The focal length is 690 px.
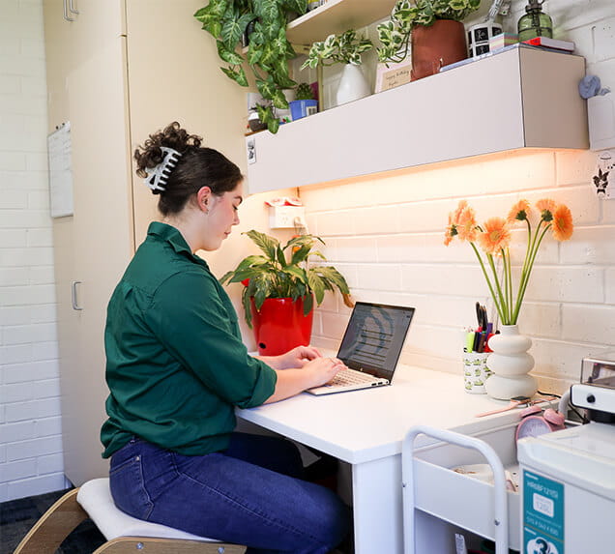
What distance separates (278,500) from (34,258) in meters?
2.22

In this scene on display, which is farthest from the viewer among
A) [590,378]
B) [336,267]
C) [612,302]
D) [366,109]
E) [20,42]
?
[20,42]

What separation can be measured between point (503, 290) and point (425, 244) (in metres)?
0.35

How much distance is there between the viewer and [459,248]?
2059 mm

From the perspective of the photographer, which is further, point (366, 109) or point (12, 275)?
point (12, 275)

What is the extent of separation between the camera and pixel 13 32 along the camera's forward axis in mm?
3250

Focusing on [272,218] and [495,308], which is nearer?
[495,308]

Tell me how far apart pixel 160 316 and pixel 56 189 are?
1.84 meters

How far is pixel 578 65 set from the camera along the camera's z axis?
162 cm

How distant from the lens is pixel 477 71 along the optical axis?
159 cm

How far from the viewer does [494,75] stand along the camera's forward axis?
1549 mm

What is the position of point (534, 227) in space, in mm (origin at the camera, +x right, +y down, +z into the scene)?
(602, -131, 1822)

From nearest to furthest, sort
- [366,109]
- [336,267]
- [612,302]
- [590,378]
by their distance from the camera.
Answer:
[590,378]
[612,302]
[366,109]
[336,267]

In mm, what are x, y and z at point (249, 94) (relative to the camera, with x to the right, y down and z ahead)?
(-216, -685, 2572)

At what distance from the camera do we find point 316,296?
233cm

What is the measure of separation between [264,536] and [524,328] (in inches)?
34.6

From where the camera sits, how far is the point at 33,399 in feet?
10.9

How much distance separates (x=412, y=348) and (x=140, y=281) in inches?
37.9

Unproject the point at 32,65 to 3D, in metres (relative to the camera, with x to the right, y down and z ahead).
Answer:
(-1.32, -1.01, 3.28)

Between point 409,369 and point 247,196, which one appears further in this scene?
point 247,196

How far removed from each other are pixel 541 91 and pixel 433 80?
286 mm

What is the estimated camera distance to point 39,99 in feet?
10.8

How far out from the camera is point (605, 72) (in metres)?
1.59
